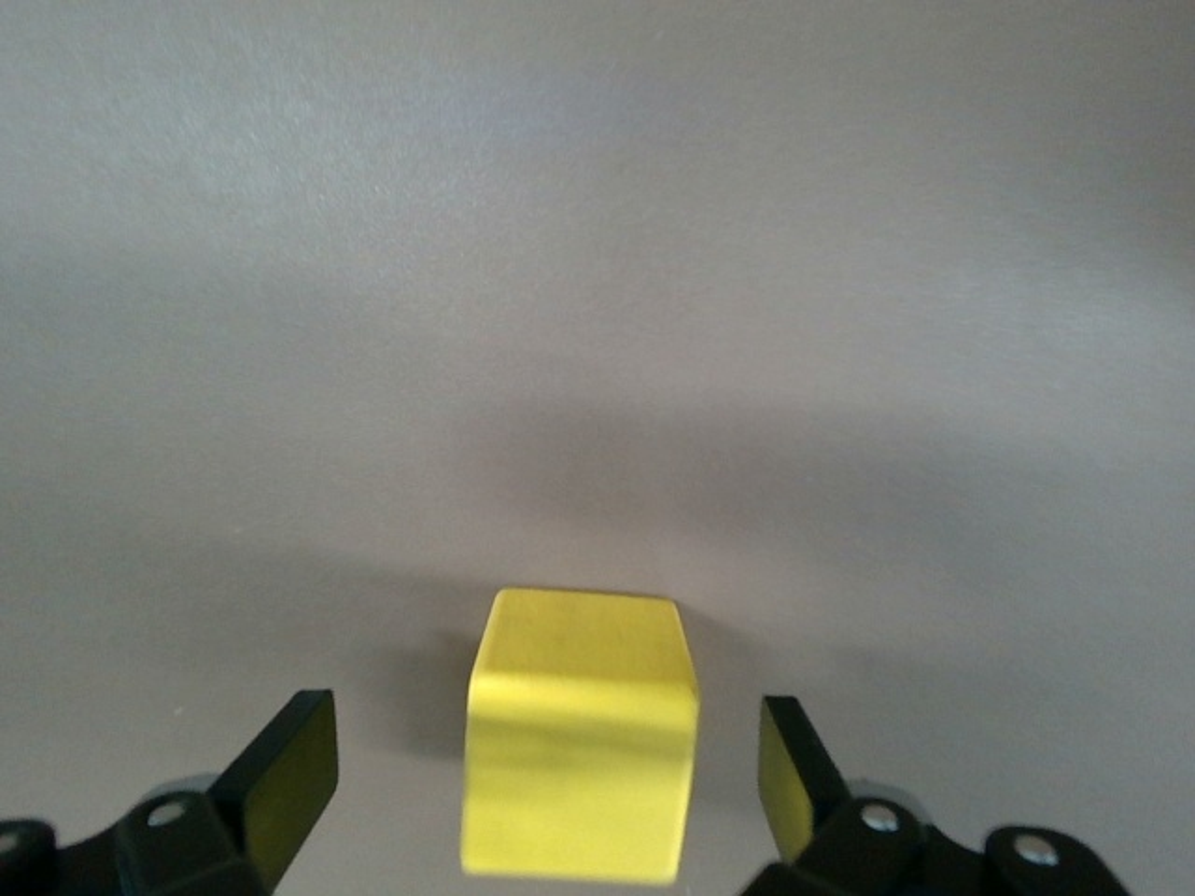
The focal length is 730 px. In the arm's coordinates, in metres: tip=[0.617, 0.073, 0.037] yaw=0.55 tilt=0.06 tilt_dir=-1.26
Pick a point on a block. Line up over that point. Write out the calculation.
Block: pixel (581, 738)
Where the gripper would land: (554, 713)
Error right in the picture ≈ 0.006 m
Error up in the picture ≈ 0.000 m
Picture right, in the arm's axes = (cos(yaw), sin(yaw)) = (cos(0.55), sin(0.55)) = (0.853, 0.523)
Picture up, in the arm's axes = (-sin(yaw), cos(yaw)) = (-0.523, 0.853)
Move = error right × picture right + error up × picture up = 0.006 × (0.853, 0.523) + 0.000 × (-0.523, 0.853) = (0.005, 0.003) m
Target = tip + move = (0.617, 0.073) + (0.005, 0.003) = (0.622, 0.076) m
Distance to move = √(0.005² + 0.003²) = 0.006 m
Lined up already (within 0.02 m)? 0.006 < 0.02, so yes
